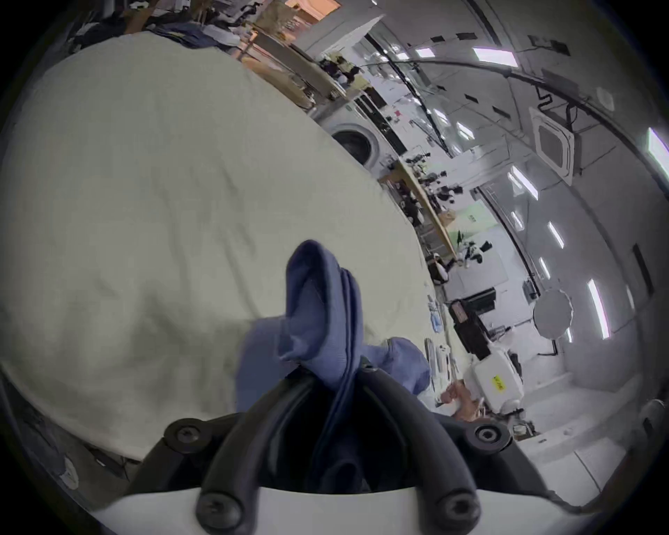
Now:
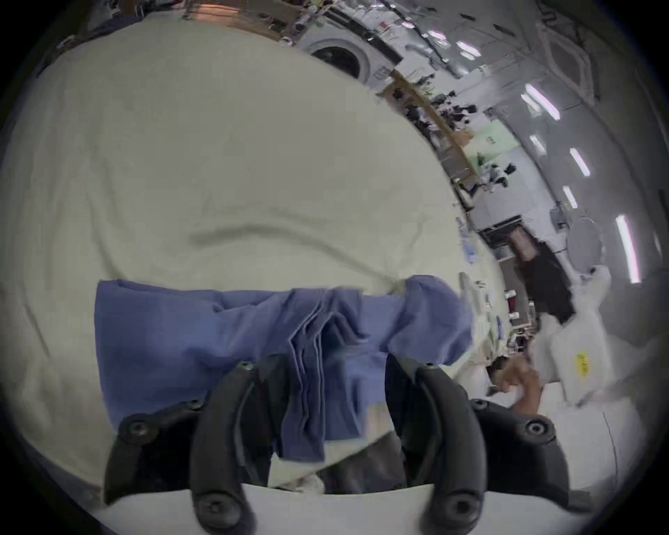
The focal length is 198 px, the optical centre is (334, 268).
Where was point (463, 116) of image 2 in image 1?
[449, 196]
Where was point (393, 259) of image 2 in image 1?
[380, 325]
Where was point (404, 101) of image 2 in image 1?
[399, 175]
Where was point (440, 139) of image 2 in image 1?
[425, 216]
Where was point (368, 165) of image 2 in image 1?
[371, 259]
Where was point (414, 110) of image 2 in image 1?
[406, 185]
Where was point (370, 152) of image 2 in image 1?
[373, 248]
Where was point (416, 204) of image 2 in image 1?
[398, 287]
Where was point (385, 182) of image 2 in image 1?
[380, 272]
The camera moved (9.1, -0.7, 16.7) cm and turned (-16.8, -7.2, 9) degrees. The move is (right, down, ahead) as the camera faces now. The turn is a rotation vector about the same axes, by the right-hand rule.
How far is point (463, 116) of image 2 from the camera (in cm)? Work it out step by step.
Same point in image 1: (449, 196)
Lens distortion: too large to triangulate
Depth ≈ 261.8 cm
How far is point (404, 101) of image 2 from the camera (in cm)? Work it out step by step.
Same point in image 1: (399, 175)
Lens distortion: too large to triangulate
Depth ≈ 404.5 cm
